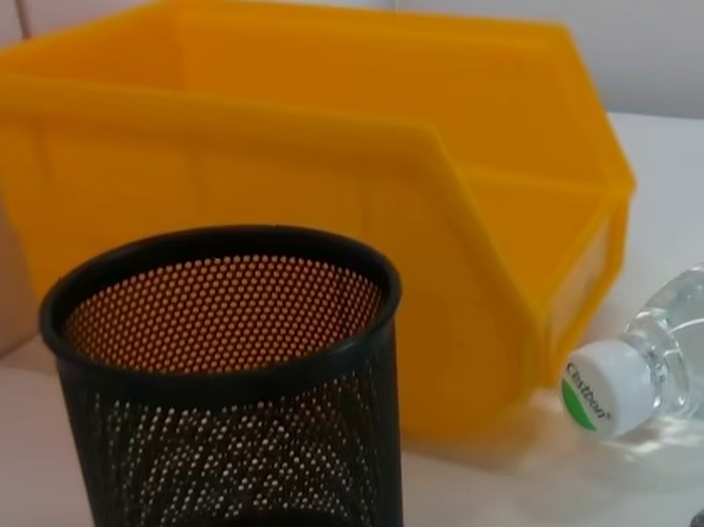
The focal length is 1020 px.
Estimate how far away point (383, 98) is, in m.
0.441
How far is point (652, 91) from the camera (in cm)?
76.7
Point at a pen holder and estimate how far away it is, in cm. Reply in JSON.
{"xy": [190, 413], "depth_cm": 21.5}
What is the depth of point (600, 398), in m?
0.336
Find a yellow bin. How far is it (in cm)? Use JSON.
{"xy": [444, 173], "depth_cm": 29.8}
